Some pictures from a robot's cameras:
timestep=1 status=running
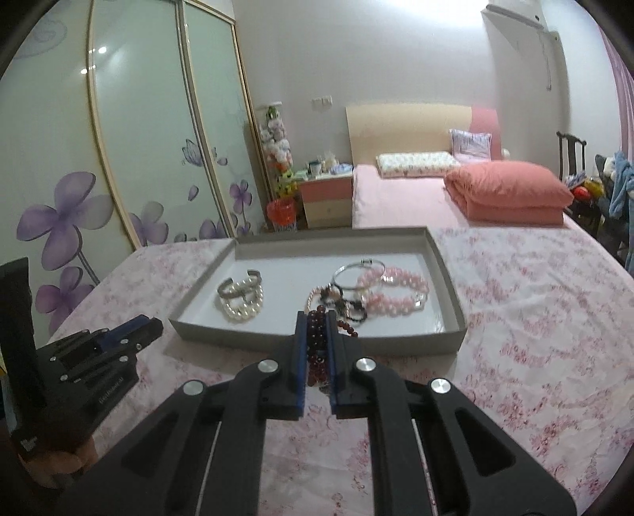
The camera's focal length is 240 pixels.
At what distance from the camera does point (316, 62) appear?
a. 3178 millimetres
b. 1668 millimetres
b
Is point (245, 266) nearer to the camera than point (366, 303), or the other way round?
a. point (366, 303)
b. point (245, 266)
a
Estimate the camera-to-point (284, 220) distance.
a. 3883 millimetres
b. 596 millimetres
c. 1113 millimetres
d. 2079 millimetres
d
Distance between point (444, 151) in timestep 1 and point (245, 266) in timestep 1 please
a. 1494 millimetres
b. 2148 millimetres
b
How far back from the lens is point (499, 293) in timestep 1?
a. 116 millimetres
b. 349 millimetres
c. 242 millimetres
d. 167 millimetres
c
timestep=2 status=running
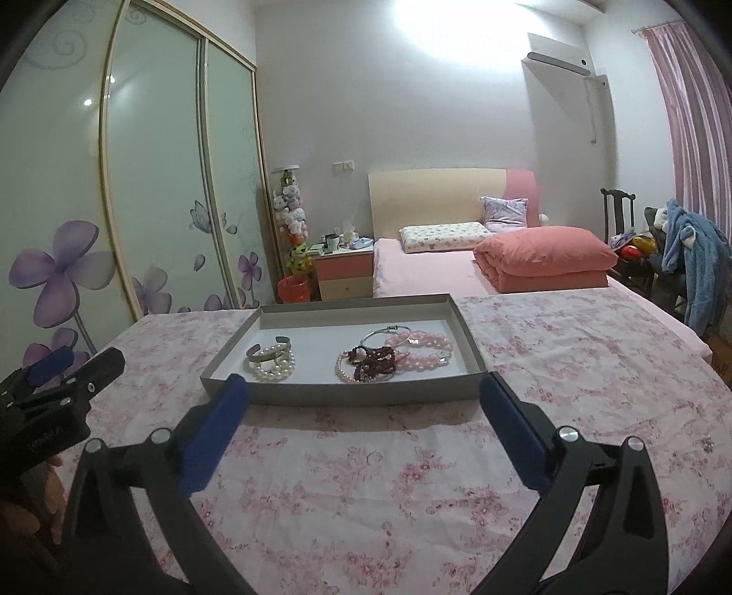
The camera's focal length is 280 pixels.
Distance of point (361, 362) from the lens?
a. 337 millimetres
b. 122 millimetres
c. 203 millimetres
a
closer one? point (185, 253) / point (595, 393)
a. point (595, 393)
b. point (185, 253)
a
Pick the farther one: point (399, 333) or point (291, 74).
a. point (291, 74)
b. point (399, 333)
a
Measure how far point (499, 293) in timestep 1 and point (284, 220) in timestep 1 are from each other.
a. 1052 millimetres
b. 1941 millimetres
b
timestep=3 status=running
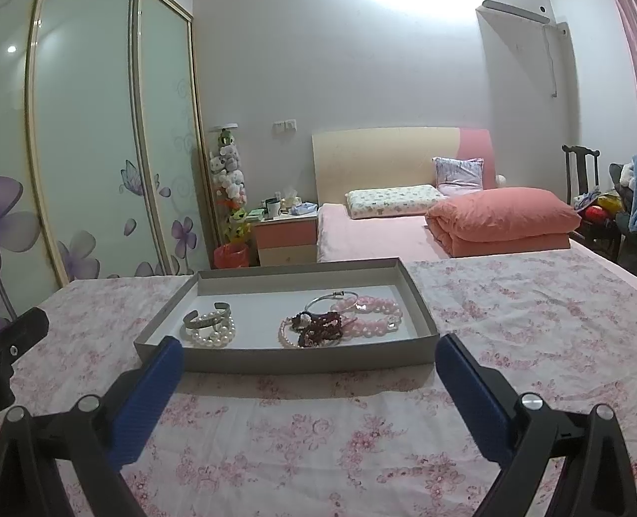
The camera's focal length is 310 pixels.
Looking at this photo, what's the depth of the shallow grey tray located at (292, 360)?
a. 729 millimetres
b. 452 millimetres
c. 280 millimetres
c
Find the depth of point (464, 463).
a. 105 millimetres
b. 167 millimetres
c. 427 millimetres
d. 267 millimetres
b
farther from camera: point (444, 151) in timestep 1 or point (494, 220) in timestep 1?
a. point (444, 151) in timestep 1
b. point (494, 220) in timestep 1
a
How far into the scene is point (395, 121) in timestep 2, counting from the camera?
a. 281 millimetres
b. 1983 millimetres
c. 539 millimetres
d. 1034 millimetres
b
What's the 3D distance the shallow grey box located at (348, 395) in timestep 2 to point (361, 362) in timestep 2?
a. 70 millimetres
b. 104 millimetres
a
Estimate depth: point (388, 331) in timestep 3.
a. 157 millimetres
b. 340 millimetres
b
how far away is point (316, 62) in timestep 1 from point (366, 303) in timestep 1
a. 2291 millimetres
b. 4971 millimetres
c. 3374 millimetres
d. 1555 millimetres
a
